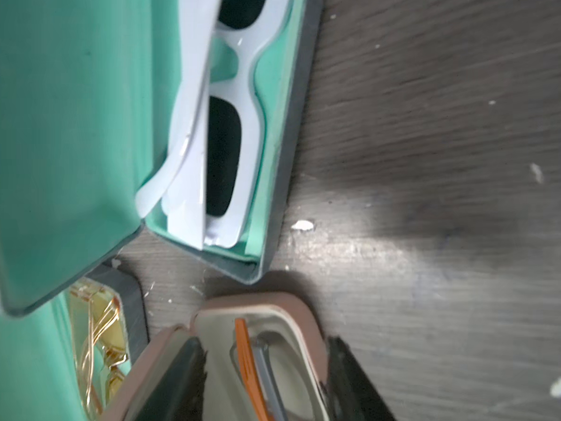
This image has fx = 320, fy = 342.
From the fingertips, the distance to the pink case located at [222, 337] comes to 0.076 m.
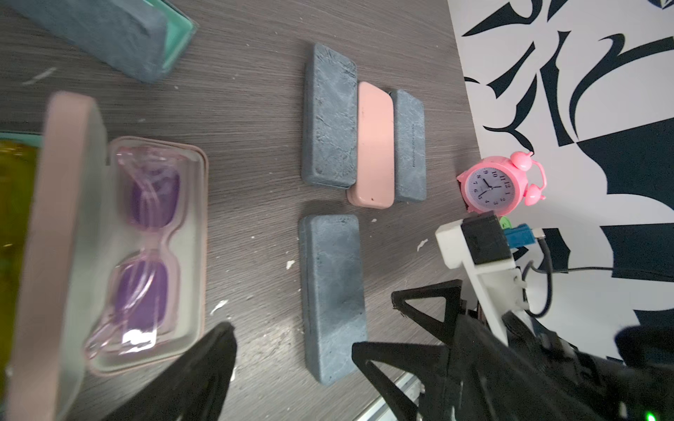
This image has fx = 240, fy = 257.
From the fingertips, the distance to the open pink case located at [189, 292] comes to 0.177 m.
